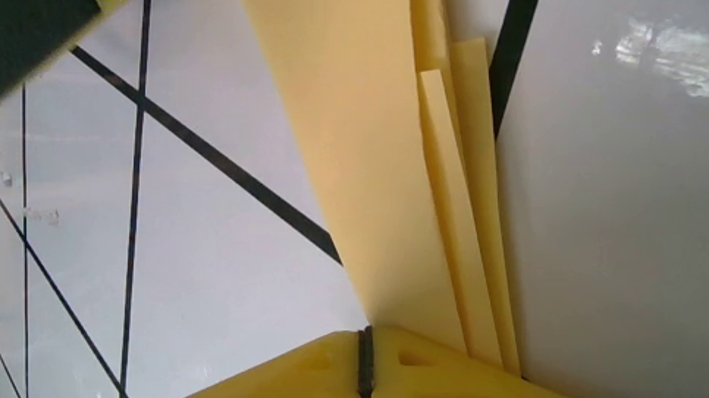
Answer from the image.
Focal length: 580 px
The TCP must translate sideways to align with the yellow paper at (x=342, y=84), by 4 mm left.
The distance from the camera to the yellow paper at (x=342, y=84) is 93 mm.
